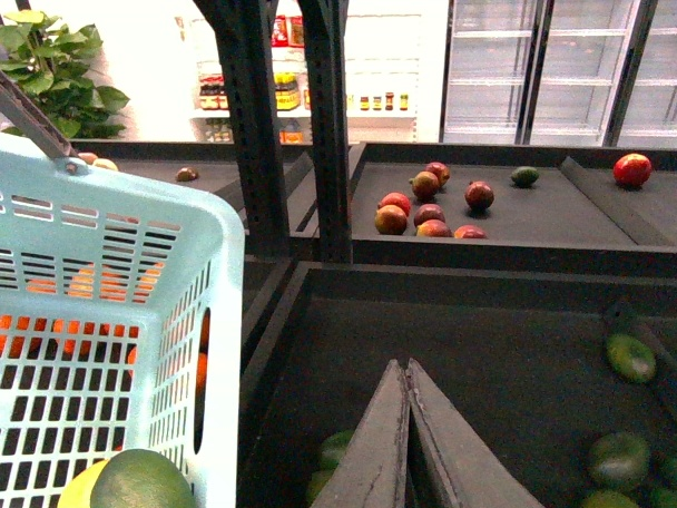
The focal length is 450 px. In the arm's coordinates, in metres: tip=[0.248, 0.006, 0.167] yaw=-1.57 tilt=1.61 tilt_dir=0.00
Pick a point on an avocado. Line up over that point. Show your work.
Avocado: pixel (143, 495)
Where the gripper would land: below the picture
Error right in the picture ≈ -0.145 m
Error up in the picture ≈ 0.097 m
Picture right, in the arm's axes = (cos(yaw), sin(yaw)) = (cos(-1.57), sin(-1.57)) = (0.001, -1.000)
Picture up, in the arm's axes = (-sin(yaw), cos(yaw)) = (1.000, 0.001)
Move = error right * picture right + error up * picture up = -0.145 * (0.001, -1.000) + 0.097 * (1.000, 0.001) = (0.097, 0.145) m
Target = tip + move = (0.248, 0.006) + (0.097, 0.145) = (0.345, 0.151) m
Distance to move = sqrt(0.097^2 + 0.145^2) = 0.174 m
Lined up before the move (within 0.02 m)? 0.174 >= 0.02, so no
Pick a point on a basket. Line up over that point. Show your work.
Basket: pixel (135, 246)
Where the gripper would land: below the picture
Error right in the picture ≈ -0.194 m
Error up in the picture ≈ 0.253 m
Picture right, in the arm's axes = (cos(yaw), sin(yaw)) = (cos(-1.57), sin(-1.57)) = (0.001, -1.000)
Picture up, in the arm's axes = (-sin(yaw), cos(yaw)) = (1.000, 0.001)
Move = error right * picture right + error up * picture up = -0.194 * (0.001, -1.000) + 0.253 * (1.000, 0.001) = (0.253, 0.194) m
Target = tip + move = (0.248, 0.006) + (0.253, 0.194) = (0.501, 0.200) m
Distance to move = sqrt(0.253^2 + 0.194^2) = 0.319 m
Lined up before the move (within 0.02 m)? 0.319 >= 0.02, so no
